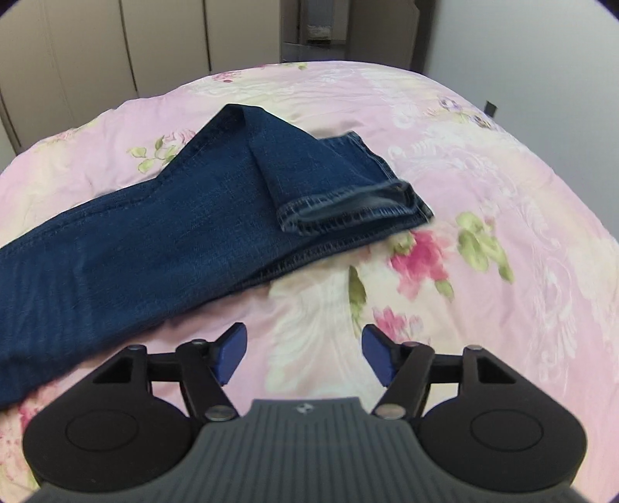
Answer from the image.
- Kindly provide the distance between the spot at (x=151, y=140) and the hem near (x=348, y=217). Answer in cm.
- about 30.0 centimetres
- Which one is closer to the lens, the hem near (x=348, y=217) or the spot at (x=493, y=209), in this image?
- the hem near (x=348, y=217)
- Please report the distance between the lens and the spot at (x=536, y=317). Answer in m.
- about 0.234 metres
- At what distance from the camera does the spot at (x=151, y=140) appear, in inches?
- about 13.4 inches
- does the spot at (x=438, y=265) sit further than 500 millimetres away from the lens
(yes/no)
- no
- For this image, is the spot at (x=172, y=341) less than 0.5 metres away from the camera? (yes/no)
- yes
